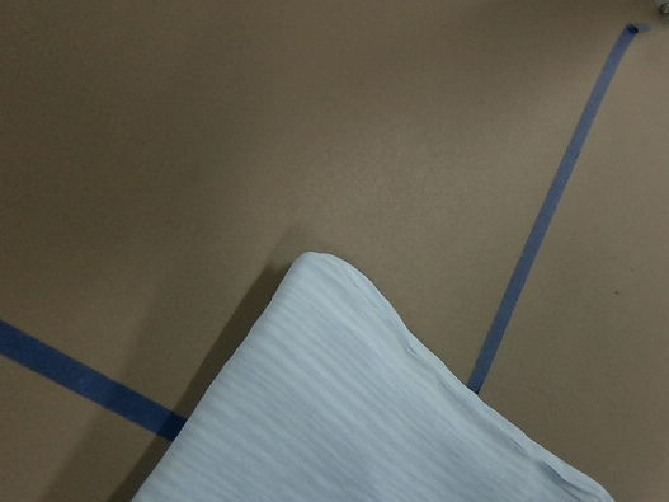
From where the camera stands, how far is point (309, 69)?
27.5 centimetres

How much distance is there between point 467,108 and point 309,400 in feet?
0.572

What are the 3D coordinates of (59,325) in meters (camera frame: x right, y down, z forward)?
(-0.100, 0.027, 0.218)

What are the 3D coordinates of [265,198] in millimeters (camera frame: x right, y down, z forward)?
(-30, -23, 260)

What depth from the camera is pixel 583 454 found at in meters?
0.333

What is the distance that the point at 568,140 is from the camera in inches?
13.74

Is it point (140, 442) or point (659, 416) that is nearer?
point (140, 442)

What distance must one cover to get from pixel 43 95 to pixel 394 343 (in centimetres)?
17.7

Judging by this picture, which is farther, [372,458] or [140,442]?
[372,458]

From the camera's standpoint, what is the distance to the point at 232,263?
0.250m

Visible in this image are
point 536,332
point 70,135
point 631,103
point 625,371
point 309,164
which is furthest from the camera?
point 631,103

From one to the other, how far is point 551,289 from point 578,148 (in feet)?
0.291

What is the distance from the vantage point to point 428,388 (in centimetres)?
28.2

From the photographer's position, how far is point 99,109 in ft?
0.761

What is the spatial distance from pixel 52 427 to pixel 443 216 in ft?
0.650

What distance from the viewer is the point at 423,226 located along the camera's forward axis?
29.6 centimetres

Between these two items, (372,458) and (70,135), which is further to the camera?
(372,458)

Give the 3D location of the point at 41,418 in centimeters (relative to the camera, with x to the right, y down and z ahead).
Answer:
(-10.5, 6.0, 21.3)

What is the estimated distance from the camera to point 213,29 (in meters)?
0.256

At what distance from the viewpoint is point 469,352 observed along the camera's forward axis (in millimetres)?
302

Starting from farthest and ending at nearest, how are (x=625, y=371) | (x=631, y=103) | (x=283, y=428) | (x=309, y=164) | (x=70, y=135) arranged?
(x=631, y=103) > (x=625, y=371) > (x=309, y=164) > (x=283, y=428) > (x=70, y=135)

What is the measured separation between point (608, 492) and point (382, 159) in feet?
0.781

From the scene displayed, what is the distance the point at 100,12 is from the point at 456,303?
8.08 inches
